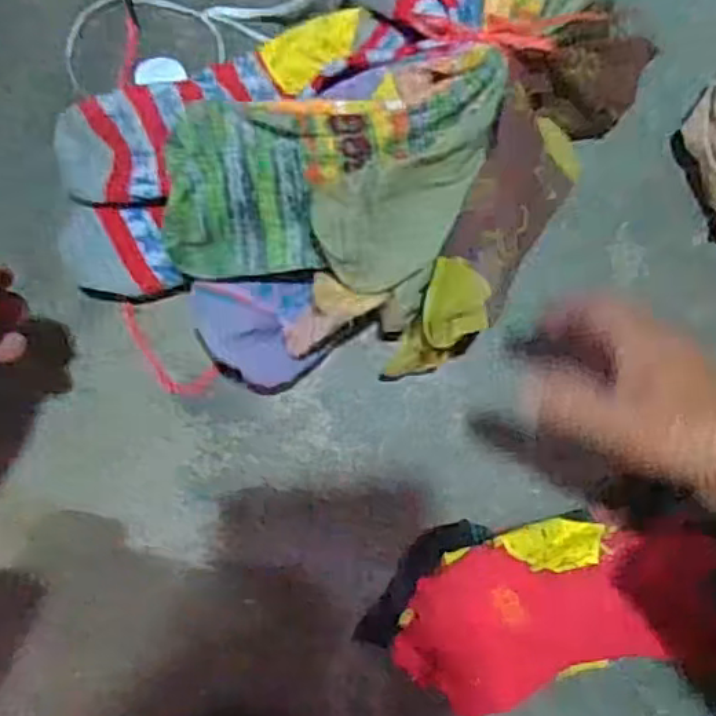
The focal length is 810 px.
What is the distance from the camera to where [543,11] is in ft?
1.417

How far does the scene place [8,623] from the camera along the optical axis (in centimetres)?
49.3

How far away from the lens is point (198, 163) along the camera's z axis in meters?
0.425

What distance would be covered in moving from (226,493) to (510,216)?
23.5cm

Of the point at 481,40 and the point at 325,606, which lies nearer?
the point at 481,40

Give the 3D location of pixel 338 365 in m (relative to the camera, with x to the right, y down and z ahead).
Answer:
(-0.011, 0.005, 0.494)

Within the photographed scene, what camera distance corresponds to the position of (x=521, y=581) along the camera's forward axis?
0.444m

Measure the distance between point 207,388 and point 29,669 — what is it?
0.195 m

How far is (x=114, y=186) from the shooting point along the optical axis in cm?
48.3

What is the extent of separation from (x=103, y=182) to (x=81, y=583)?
0.236 meters

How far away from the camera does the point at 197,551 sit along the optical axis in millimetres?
497

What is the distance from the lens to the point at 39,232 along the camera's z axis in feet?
1.626

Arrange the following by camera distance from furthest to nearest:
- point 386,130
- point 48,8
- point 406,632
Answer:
point 48,8
point 406,632
point 386,130

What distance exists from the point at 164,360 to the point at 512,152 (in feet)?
0.767

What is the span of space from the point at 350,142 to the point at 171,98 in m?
0.135

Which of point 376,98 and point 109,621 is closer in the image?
point 376,98

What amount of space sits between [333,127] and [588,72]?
0.151 metres

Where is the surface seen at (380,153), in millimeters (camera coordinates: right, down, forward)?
(12, -102, 409)

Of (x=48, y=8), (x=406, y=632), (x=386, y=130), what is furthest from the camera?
(x=48, y=8)

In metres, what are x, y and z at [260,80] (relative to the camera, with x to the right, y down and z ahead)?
(-0.058, -0.168, 0.507)

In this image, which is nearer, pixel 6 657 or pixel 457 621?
pixel 457 621

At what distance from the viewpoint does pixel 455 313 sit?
424 millimetres

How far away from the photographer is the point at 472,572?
44.4cm
